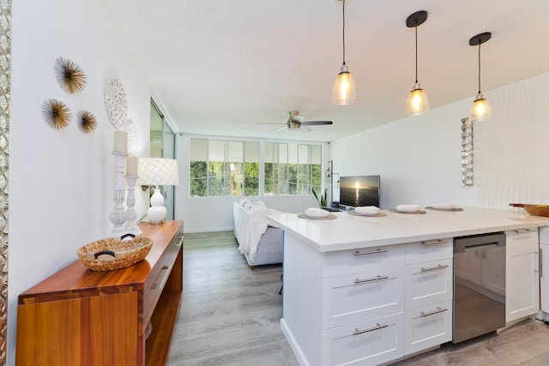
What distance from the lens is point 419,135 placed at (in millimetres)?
3590

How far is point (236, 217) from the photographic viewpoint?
4.26 m

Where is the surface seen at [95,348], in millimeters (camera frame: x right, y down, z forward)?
(-662, 613, 794)

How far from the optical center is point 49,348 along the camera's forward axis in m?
0.76

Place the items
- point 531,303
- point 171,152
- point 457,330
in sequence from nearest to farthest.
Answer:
point 457,330 < point 531,303 < point 171,152

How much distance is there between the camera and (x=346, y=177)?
5.16 meters

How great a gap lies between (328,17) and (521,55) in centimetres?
189

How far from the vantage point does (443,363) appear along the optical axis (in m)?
1.43

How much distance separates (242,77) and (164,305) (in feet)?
7.93

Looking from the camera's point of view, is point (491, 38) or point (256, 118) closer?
point (491, 38)

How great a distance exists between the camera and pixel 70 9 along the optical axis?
3.56ft

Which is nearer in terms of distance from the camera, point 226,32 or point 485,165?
point 226,32

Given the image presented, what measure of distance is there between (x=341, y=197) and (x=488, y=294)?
149 inches

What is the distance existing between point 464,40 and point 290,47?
1387 mm

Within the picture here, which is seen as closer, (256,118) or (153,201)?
(153,201)

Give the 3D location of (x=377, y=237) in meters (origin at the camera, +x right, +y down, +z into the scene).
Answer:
(0.61, 0.32, 1.27)

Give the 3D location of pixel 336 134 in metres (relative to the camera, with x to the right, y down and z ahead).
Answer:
(1.49, -1.17, 5.15)

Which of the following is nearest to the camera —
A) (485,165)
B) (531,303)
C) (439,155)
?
(531,303)

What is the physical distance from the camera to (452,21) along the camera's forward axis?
1.51 m

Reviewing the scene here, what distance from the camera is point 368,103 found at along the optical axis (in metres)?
3.12

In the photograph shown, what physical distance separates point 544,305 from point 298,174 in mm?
4728

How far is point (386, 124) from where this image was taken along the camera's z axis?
425 cm

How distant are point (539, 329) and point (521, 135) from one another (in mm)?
1959
